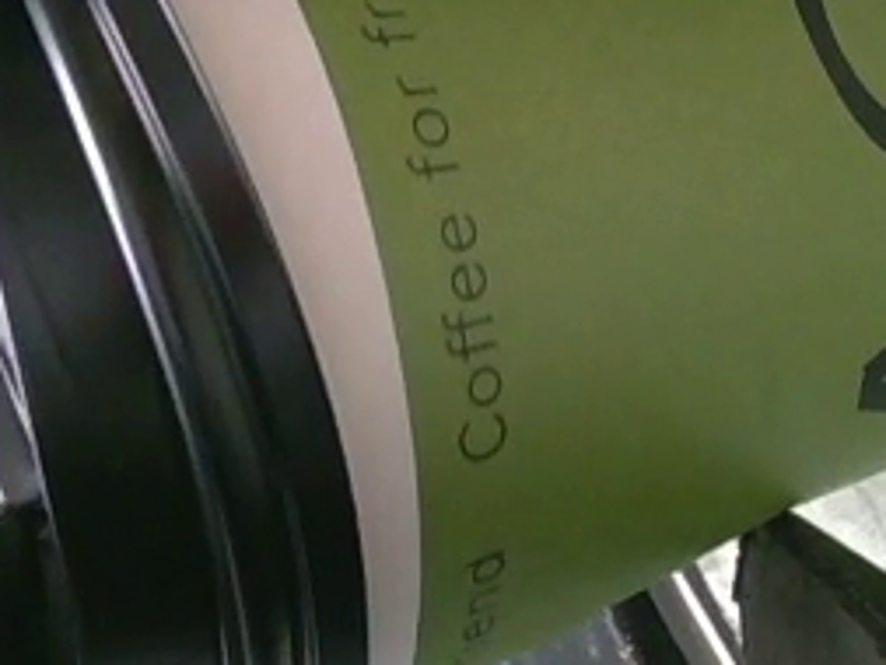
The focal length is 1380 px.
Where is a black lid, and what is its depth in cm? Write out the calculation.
Location: (117, 274)
Endpoints: (2, 366), (296, 302)
Size in the image = √((296 - 2)² + (366 - 302)²) = 301 px
Real size ≈ 2.0 cm
Distance = focal length · real size / size in the image = 1380 · 2.0 / 301 = 9.2 cm
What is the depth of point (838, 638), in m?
0.109
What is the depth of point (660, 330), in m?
0.109
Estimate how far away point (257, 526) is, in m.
0.096
